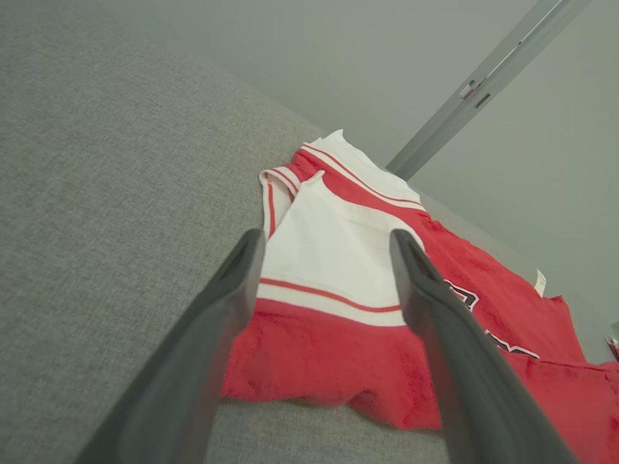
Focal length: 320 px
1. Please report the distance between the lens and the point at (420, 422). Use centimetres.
Approx. 18.0 centimetres
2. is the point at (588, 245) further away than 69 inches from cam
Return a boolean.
False
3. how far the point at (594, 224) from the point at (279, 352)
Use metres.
Approx. 1.000 metres
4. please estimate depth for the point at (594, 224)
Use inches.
Approx. 31.2 inches
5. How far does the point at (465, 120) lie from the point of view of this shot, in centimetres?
Approx. 66.0 centimetres
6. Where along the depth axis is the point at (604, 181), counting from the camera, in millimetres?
Approx. 714 millimetres
